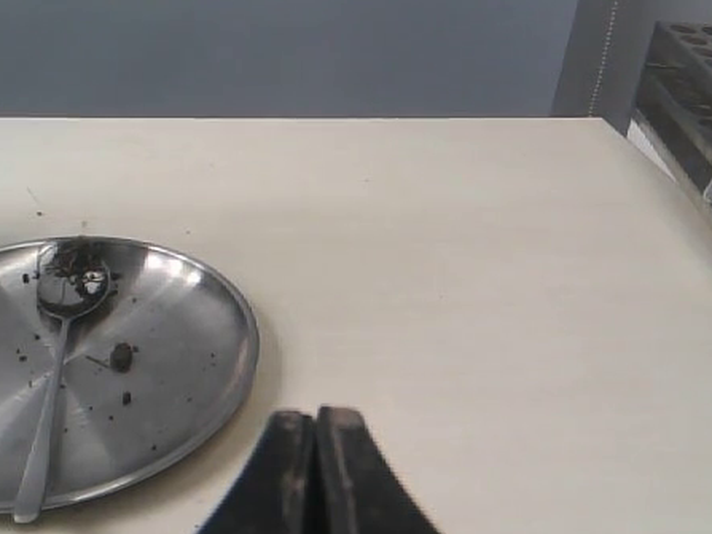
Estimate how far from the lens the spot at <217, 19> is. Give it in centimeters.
83.4 centimetres

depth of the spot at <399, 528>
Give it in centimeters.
8.3 centimetres

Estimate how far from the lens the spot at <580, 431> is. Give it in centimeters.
39.1 centimetres

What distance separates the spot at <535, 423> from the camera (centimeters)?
39.3 centimetres

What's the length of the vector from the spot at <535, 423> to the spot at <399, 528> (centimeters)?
32.5 centimetres

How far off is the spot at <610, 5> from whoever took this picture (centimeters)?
91.5 centimetres

